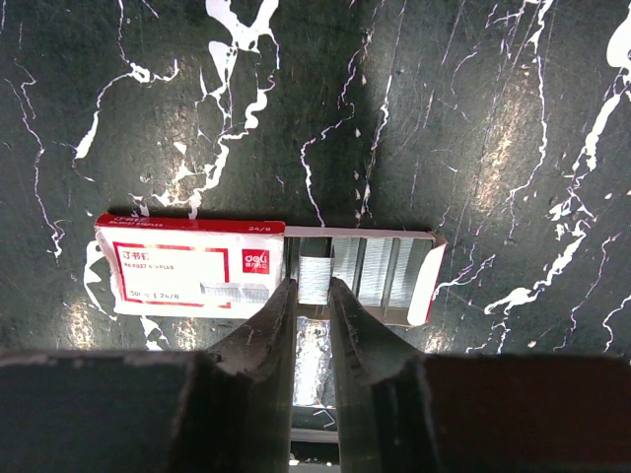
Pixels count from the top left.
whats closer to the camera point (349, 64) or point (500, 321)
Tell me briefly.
The nearer one is point (349, 64).
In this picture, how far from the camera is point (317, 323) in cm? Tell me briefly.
I'd say 17.1 cm.
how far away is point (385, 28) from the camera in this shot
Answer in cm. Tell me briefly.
It's 11.9 cm away.
